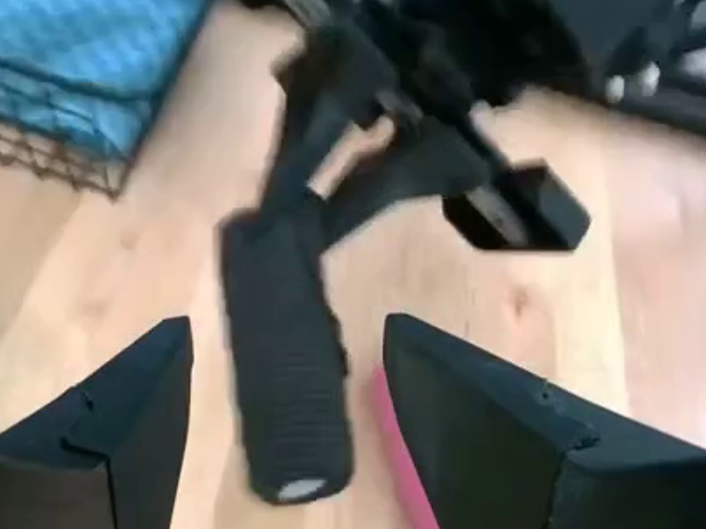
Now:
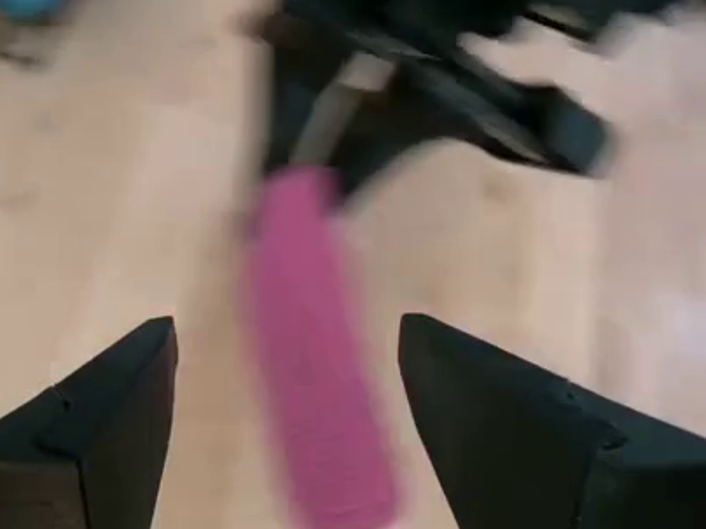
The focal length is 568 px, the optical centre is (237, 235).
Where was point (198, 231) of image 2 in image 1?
hidden
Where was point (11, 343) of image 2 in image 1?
hidden
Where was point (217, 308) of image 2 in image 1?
hidden
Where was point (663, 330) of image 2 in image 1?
[702, 433]
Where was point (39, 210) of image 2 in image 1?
[118, 315]
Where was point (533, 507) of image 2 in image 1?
on the gripper
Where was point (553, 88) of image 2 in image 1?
moved
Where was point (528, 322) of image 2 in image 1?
hidden
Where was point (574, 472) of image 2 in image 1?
on the gripper
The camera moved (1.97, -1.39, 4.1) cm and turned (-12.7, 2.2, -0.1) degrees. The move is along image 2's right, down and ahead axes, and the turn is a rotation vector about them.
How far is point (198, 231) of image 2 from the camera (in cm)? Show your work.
Same point in image 1: hidden, so can't triangulate
Estimated depth ≈ 30.3 cm
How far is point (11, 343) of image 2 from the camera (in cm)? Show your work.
Same point in image 1: hidden, so can't triangulate
Estimated depth ≈ 27.0 cm
